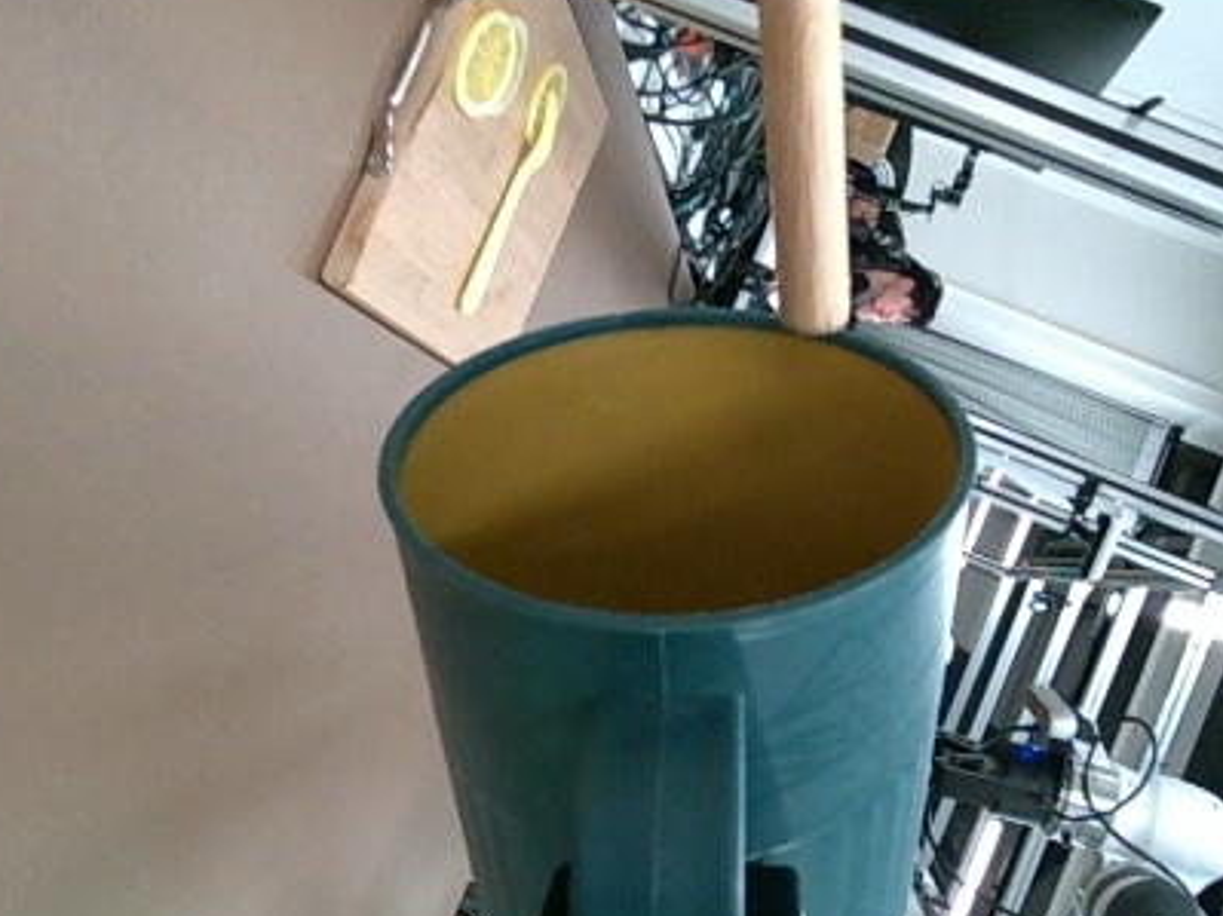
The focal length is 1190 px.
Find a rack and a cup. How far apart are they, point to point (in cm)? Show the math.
Rack: pixel (795, 10), depth: about 14.8 cm
Cup: pixel (678, 623), depth: about 13.4 cm
Gap in the image plane: about 7.6 cm
Depth gap = 14.8 - 13.4 = 1.4 cm
Total distance = sqrt(gap in the image plane^2 + depth gap^2) = sqrt(7.6^2 + 1.4^2) = 7.7 cm
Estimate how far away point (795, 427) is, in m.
0.196
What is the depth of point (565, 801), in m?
0.152
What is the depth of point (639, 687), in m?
0.137
